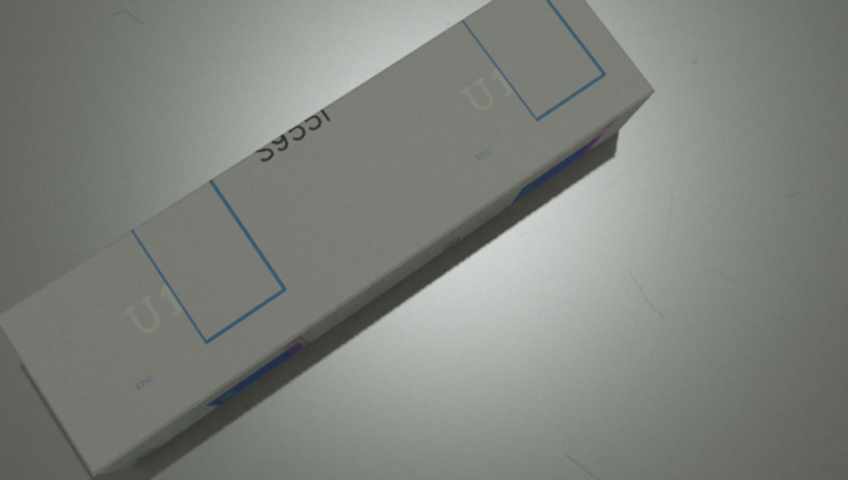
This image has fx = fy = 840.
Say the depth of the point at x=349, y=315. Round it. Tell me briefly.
26 cm.
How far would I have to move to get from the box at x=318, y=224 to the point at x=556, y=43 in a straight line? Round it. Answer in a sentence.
The distance is about 9 cm.
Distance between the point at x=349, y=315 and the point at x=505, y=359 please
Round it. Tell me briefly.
Estimated: 5 cm.
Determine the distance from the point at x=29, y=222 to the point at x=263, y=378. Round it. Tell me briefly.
Looks like 9 cm.
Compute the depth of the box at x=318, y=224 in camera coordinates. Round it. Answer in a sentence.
I'd say 23 cm.
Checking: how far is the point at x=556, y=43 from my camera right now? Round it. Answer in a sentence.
I'd estimate 24 cm.
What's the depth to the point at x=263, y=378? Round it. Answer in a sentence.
The point at x=263, y=378 sits about 26 cm away.
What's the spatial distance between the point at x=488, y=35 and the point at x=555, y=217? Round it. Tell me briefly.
Around 6 cm.
